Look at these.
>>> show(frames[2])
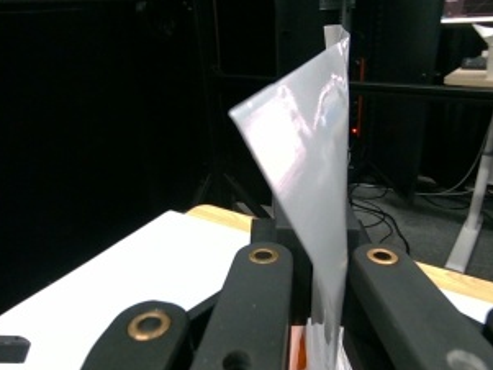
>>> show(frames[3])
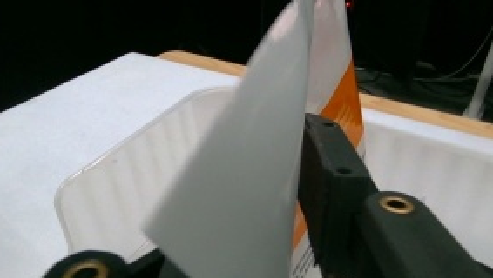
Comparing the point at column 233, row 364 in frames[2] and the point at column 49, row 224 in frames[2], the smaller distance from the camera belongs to the point at column 233, row 364 in frames[2].
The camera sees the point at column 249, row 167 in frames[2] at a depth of 1.59 m.
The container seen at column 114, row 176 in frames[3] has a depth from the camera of 0.20 m.
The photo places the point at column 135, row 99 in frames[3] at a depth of 0.42 m.
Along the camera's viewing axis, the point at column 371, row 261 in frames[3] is 0.07 m out.
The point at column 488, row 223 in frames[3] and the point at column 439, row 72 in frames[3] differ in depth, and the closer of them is the point at column 488, row 223 in frames[3].
